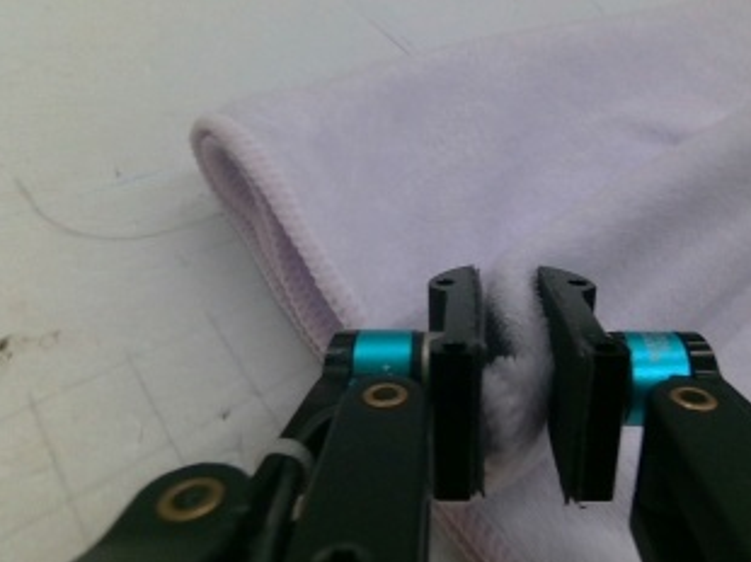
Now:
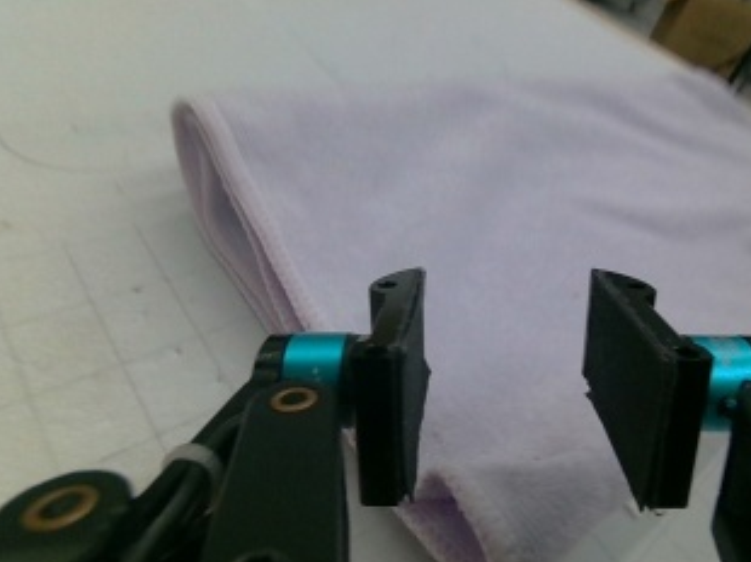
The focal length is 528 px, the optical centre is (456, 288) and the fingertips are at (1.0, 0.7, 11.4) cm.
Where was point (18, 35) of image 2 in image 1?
[36, 45]
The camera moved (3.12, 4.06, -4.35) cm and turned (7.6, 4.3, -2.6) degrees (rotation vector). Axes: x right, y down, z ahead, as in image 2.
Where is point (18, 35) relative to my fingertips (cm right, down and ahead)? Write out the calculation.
Match in image 1: (36, 45)
Lens distortion: small
Without the rotation = (36, 45) rotated by (-7.6, -4.3, 2.6) degrees = (3, 94)
Shift in y = 94 - 35 = 59 px
Pixels from centre = 94 - 288 = -194 px
Depth = (focal length * move down - pixels from centre * move ahead) / shift = (528 * 4.06 - (-194) * (-4.35)) / 59 = (2143.68 - 843.9) / 59 = 1299.78 / 59 = 22.0 cm
Right of the camera: about -18.4 cm
Down from the camera: about -10.7 cm
From the fingertips = (right, down, depth) - fingertips = (-18.4, -10.7, 22.0) - (1.0, 0.7, 11.4) = (-19.4, -11.4, 10.6) cm
Would the fingertips close on that exact spot? no
